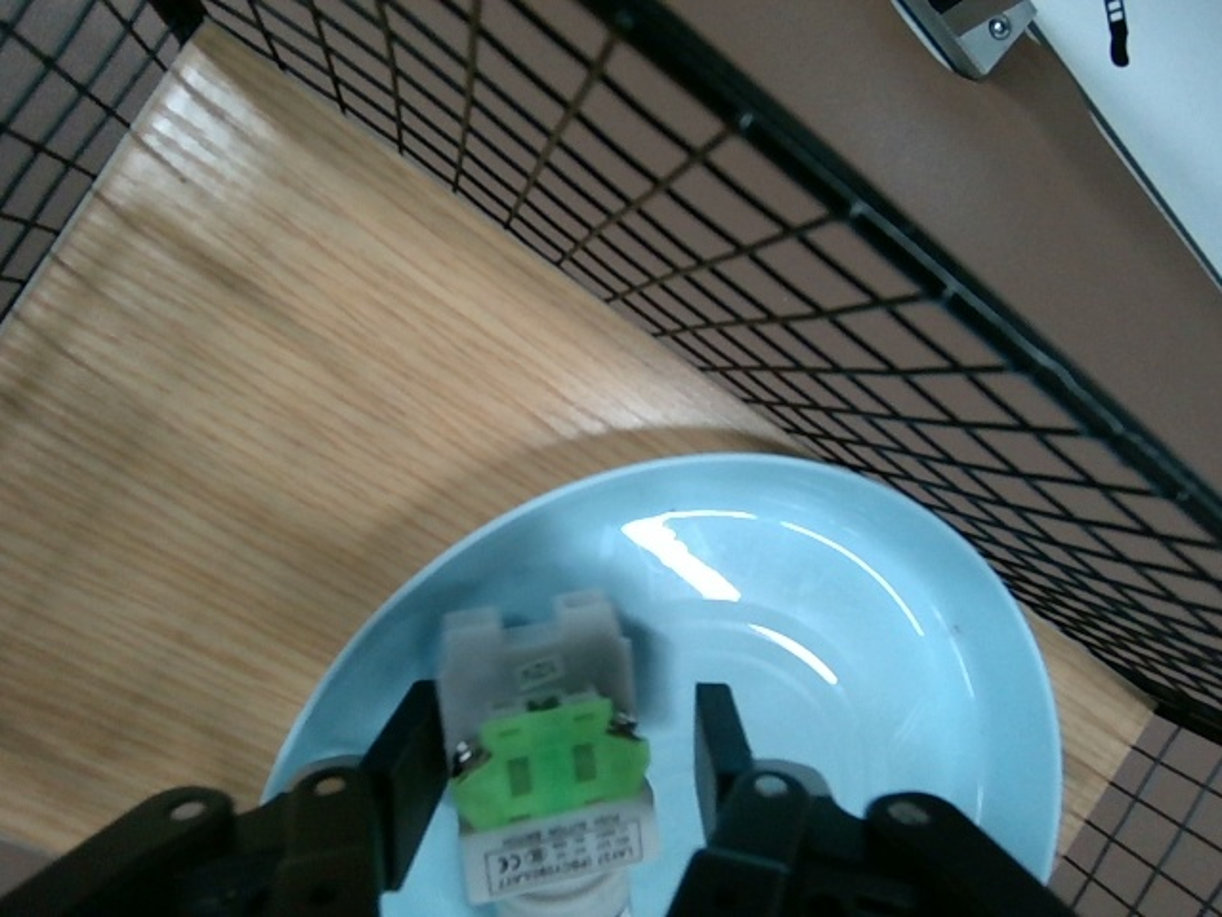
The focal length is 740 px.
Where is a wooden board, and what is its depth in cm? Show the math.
Position in the image: (249, 423)
Opposite edges: (61, 849), (500, 230)
Span in the image = √((500 - 61)² + (849 - 230)²) = 759 px
Real span ≈ 15.1 cm
Distance = focal length × real span / span in the image = 740 × 15.1 / 759 = 14.7 cm
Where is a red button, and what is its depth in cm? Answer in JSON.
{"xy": [545, 767], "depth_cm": 13.3}
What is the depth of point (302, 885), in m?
0.085
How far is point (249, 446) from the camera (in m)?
0.145
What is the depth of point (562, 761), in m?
0.133
